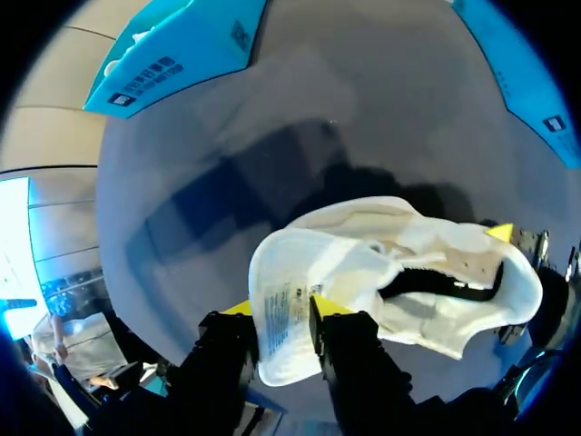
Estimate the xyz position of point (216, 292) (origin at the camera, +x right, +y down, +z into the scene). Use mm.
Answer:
(-106, 104, 254)

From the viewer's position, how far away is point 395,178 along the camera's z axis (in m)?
0.174

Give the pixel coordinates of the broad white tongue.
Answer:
[291,272]

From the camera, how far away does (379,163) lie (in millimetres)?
177

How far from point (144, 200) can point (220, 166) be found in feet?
0.627

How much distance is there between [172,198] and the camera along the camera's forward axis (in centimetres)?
25.8

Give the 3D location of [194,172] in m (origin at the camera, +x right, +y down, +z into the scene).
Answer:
(-0.132, -0.070, 0.241)

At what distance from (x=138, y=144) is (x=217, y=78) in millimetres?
218

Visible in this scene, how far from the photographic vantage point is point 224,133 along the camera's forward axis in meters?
0.221

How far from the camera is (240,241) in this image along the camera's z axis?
23.2 centimetres

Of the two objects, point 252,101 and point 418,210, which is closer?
point 418,210

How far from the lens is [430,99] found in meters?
0.145

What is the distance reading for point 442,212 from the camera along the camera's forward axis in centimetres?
16.2

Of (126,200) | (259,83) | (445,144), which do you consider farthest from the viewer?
(126,200)

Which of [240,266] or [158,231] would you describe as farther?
[158,231]

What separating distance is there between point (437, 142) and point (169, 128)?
0.385 m

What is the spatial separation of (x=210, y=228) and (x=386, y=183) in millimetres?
221

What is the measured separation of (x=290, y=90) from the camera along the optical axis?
0.192 m
